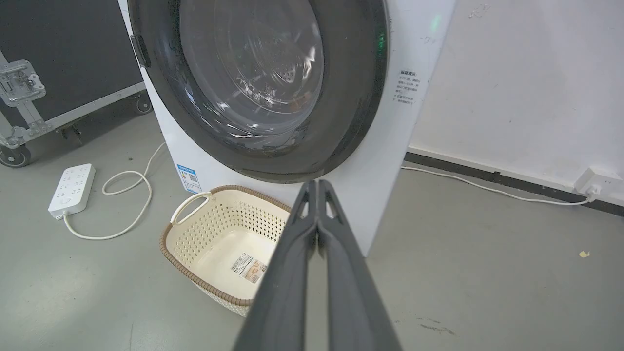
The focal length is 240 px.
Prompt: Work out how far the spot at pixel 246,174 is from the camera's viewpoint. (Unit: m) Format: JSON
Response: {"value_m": 0.550}

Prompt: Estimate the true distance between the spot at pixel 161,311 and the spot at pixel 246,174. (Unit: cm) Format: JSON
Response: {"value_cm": 37.1}

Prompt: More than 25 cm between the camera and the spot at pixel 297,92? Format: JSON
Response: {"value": true}

